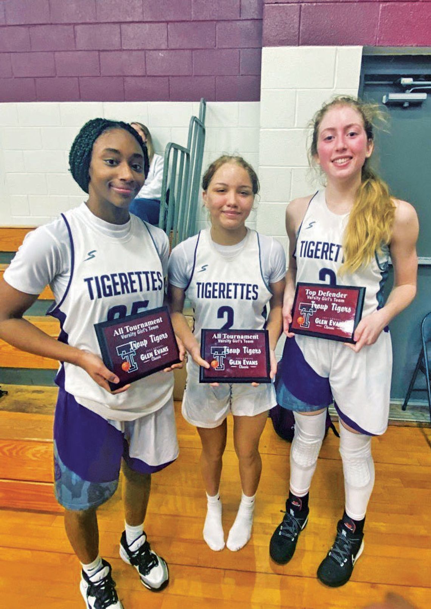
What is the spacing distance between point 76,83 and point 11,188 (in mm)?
1017

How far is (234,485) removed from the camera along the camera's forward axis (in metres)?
1.94

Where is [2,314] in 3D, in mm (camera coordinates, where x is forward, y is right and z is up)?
(1011, -577, -28)

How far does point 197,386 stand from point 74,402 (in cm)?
44

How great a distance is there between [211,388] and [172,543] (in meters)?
0.79

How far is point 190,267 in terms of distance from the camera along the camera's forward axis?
1312 mm

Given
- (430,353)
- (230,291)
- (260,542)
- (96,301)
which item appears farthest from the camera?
(430,353)

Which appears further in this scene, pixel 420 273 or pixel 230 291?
pixel 420 273

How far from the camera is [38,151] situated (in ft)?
9.96

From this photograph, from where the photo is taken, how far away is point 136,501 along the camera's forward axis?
1.40 m

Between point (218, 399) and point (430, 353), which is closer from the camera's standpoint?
point (218, 399)

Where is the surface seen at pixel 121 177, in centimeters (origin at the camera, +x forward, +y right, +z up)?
(102, -26, 35)

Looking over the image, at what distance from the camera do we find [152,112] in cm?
280

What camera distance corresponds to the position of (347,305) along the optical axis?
4.02 ft

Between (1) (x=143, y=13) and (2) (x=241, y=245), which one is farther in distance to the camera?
(1) (x=143, y=13)

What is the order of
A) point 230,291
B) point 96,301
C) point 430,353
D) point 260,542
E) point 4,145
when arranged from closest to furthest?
point 96,301, point 230,291, point 260,542, point 430,353, point 4,145

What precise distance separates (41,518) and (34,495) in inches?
4.4

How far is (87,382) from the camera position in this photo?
114 cm

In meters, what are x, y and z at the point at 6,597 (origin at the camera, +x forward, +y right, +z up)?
(1.41, -0.79, -1.11)

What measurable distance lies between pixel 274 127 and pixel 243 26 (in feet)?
3.17

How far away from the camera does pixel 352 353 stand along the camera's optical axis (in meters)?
1.30

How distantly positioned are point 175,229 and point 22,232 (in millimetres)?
1323

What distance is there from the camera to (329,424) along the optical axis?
7.14 ft
